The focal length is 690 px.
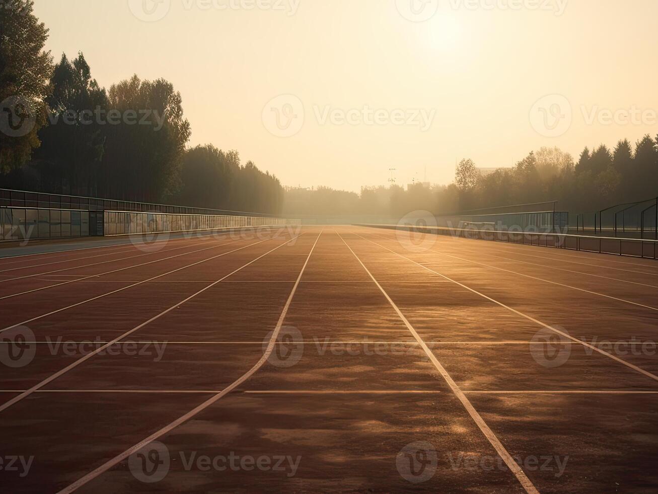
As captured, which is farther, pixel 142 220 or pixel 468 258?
pixel 142 220

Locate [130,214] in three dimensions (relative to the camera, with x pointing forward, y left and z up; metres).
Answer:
(60.87, 17.59, 2.83)

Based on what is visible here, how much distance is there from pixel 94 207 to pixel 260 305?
45497 millimetres

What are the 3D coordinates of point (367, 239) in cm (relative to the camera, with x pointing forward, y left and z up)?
(6363, -357, 72)

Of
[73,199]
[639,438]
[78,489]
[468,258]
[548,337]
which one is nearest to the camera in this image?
[78,489]

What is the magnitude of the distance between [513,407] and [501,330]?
5183mm

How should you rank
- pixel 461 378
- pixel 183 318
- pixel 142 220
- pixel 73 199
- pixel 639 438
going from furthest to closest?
pixel 142 220, pixel 73 199, pixel 183 318, pixel 461 378, pixel 639 438

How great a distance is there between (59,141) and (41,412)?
7315cm

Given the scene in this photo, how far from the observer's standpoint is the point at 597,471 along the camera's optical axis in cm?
534

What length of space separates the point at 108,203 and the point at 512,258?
41.2 m

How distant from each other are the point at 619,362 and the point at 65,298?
12678 mm

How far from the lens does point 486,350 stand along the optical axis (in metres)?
10.4

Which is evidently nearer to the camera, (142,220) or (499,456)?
(499,456)

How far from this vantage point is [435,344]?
1089 cm

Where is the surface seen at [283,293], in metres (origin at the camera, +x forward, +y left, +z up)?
(18.17, 1.21, -1.21)

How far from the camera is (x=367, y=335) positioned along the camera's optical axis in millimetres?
11715

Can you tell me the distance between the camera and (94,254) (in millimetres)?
35617

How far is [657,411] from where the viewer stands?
278 inches

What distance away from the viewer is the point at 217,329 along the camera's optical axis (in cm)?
1223

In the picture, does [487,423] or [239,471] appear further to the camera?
[487,423]

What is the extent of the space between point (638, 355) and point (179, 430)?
6.92m

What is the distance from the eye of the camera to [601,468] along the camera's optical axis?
541 cm

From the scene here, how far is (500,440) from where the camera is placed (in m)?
6.05
